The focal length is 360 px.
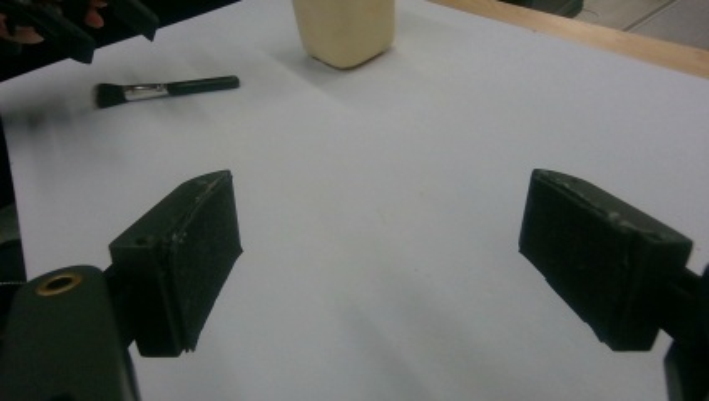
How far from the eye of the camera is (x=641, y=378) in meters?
0.155

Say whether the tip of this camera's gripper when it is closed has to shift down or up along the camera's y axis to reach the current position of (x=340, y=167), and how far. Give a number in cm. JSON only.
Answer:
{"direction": "up", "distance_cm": 3.1}

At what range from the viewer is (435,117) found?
30.4 centimetres

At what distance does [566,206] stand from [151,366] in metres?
0.202

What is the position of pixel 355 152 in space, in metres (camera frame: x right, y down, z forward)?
(0.001, -0.037, 0.285)

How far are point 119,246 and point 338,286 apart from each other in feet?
0.487

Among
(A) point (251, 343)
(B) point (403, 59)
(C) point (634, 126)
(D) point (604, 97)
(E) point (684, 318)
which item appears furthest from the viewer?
(B) point (403, 59)

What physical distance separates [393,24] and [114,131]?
29.7 cm

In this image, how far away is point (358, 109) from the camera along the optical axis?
1.070 feet

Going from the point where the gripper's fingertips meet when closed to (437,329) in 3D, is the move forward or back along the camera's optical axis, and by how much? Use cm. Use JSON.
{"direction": "forward", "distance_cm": 6.9}

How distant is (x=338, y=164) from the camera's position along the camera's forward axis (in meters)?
0.277

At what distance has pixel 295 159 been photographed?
0.942 feet

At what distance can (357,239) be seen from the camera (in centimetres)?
22.6

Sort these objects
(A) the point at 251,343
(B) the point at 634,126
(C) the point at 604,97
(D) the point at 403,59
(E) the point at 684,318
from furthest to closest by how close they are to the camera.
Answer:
(D) the point at 403,59 → (C) the point at 604,97 → (B) the point at 634,126 → (A) the point at 251,343 → (E) the point at 684,318

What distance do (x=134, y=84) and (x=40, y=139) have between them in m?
0.103

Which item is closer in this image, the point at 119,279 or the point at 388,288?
the point at 119,279

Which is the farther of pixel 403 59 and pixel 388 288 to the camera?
pixel 403 59

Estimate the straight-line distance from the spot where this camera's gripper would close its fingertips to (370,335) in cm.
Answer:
9.4

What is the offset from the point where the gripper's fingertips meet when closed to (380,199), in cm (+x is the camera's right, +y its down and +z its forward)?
(0.9, -0.7, 13.5)

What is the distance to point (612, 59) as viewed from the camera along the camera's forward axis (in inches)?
13.28

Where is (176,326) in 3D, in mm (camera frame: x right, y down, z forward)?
(-35, 25, 72)

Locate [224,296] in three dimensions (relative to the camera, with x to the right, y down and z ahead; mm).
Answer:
(-75, 56, 210)

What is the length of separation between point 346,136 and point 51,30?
231 millimetres

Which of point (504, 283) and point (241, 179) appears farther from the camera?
point (241, 179)

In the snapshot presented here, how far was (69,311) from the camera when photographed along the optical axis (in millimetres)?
58

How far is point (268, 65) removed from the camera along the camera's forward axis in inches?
15.92

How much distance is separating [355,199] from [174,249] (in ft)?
0.604
